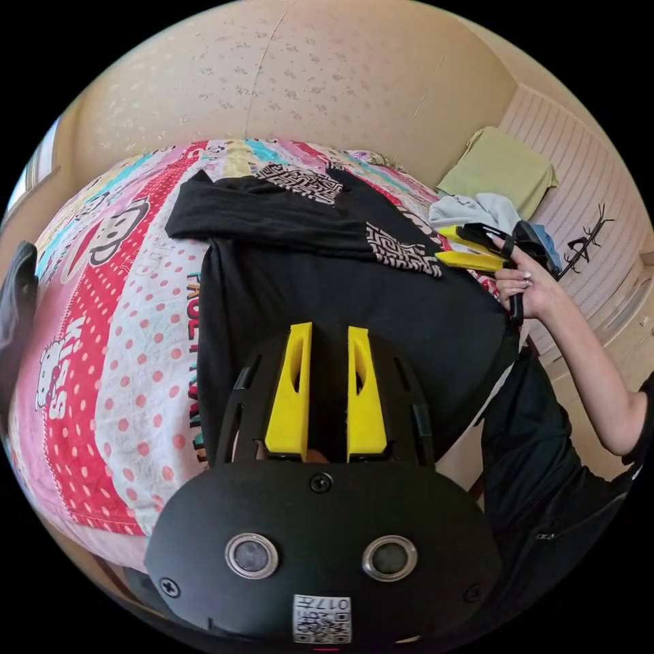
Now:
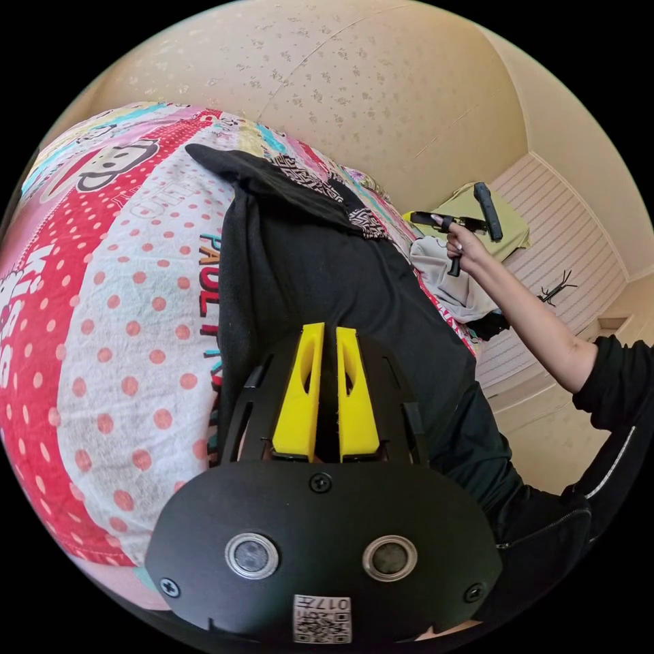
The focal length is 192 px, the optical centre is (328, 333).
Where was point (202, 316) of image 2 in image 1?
[190, 339]
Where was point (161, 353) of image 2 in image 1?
[160, 373]
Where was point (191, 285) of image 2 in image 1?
[181, 318]
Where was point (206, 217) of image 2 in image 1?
[192, 258]
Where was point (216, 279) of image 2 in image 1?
[197, 308]
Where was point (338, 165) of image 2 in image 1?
[340, 151]
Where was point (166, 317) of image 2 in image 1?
[164, 346]
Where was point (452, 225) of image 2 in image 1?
moved
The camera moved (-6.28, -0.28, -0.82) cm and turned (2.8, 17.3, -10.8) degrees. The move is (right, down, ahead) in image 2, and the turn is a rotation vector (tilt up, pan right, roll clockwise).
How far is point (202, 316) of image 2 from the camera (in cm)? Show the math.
In image 1: (190, 339)
Lens distortion: too large to triangulate
Depth: about 9.1 cm
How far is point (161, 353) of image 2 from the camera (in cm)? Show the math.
In image 1: (160, 373)
Lens distortion: too large to triangulate
Depth: about 6.7 cm
